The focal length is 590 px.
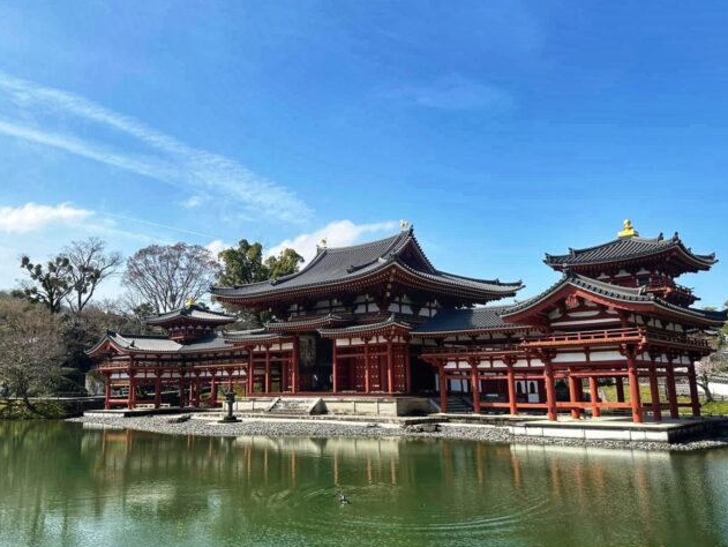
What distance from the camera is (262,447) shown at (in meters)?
20.4

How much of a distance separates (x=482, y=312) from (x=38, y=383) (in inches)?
1140

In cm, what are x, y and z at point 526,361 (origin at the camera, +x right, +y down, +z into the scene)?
(613, 335, 2288)

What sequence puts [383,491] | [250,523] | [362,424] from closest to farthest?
[250,523]
[383,491]
[362,424]

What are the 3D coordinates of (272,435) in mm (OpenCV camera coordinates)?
(-3738, 6620, 23982)

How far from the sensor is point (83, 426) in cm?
3209

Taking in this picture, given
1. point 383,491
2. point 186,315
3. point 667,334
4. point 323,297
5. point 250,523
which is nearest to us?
point 250,523

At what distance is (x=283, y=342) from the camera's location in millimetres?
31895

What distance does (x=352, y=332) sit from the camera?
1078 inches

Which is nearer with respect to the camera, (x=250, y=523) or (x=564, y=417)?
(x=250, y=523)

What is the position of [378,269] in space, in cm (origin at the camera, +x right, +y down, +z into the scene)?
(68, -18, 2806)

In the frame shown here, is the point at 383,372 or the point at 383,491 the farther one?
the point at 383,372

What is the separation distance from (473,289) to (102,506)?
78.7 feet

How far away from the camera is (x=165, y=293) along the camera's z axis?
185 feet

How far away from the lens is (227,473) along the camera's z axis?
15.1 metres

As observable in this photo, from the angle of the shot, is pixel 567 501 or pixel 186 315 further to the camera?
pixel 186 315

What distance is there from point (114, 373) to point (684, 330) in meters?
32.3

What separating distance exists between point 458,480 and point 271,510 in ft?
14.9

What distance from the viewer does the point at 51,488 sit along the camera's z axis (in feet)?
45.1

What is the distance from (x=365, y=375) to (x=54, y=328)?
1032 inches

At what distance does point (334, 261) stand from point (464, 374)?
14.1 metres

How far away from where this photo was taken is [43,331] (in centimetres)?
4046

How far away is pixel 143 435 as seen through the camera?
26075 mm
